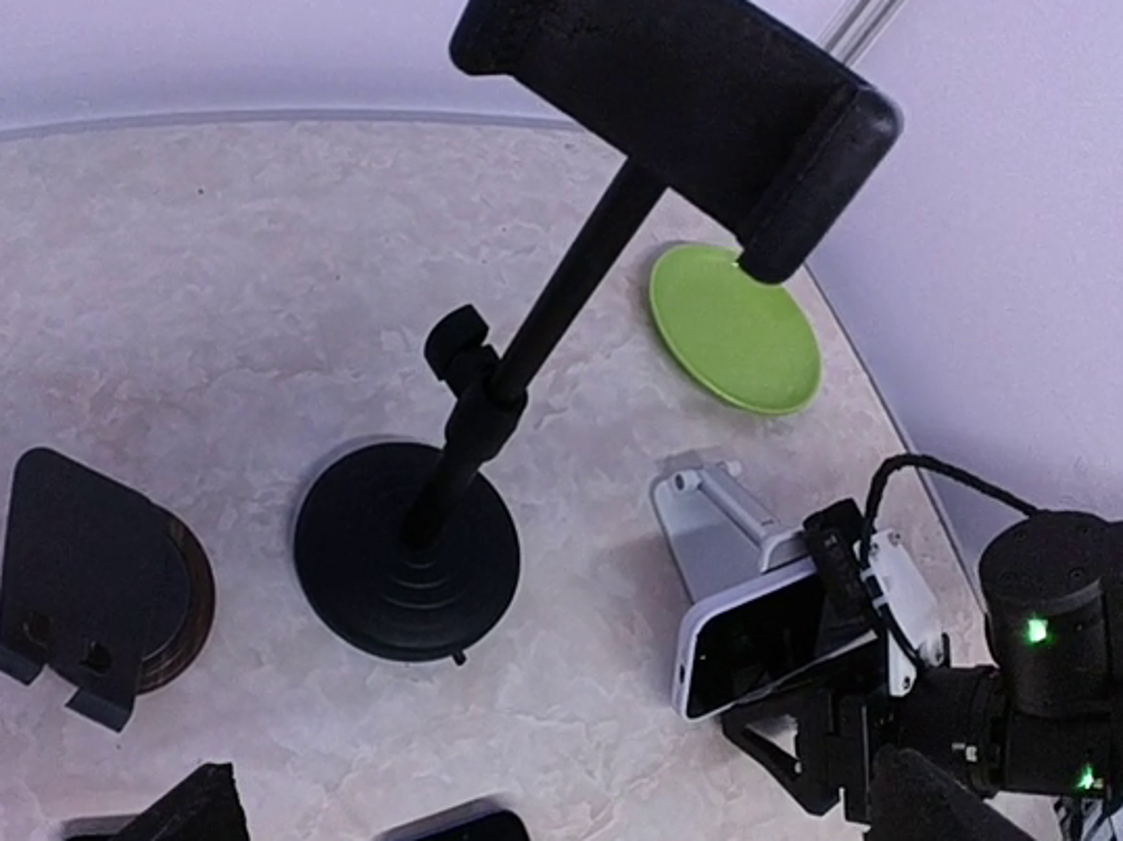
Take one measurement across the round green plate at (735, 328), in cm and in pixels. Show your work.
True size ≈ 14.8 cm
Edges: (654, 273), (815, 389)
Size in the image = √((815 − 654)² + (389 − 273)²) = 198 px
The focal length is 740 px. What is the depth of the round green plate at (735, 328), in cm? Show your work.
Depth = focal length × true size ÷ size in the image = 740 × 14.8 ÷ 198 = 55.3 cm
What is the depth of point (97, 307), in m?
0.351
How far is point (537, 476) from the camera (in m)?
0.413
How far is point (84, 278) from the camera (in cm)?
35.6
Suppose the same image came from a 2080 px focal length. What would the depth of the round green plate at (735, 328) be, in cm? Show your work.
Depth = focal length × true size ÷ size in the image = 2080 × 14.8 ÷ 198 = 155.5 cm
